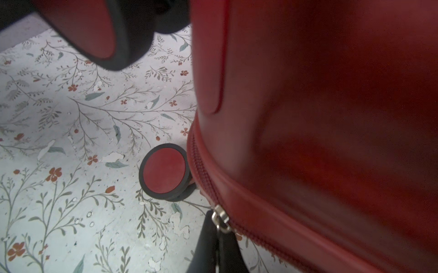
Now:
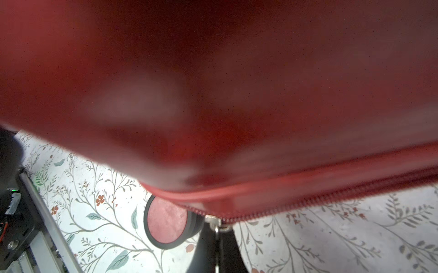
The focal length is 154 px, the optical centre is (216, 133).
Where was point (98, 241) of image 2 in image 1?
out of view
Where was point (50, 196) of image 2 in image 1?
out of view
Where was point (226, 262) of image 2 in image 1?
on the gripper
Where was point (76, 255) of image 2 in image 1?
out of view
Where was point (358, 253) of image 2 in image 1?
out of view
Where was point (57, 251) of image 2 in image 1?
out of view
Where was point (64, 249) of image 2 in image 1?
out of view
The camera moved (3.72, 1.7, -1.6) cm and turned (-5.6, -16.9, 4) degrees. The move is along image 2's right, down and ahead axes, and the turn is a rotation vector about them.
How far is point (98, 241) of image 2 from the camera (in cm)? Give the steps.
Same point in image 1: out of view, so can't triangulate
Depth by eye: about 21.6 cm
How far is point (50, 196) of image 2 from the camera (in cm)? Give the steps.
Same point in image 1: out of view, so can't triangulate
Depth by eye: about 28.0 cm
